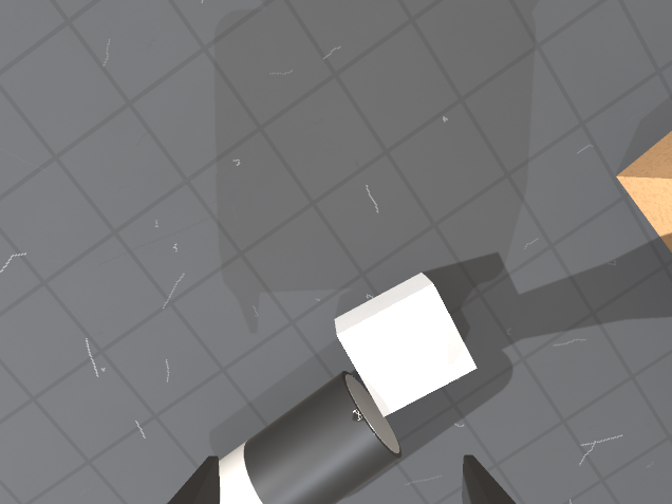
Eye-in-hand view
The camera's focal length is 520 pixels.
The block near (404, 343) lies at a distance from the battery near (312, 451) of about 44mm.
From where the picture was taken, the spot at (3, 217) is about 170mm away.
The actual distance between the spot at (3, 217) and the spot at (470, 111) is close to 159mm.
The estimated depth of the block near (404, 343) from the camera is 166mm.
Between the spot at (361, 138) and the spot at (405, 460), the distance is 118mm.
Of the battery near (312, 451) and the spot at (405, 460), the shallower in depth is the battery near (312, 451).
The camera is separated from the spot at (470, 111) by 172mm.
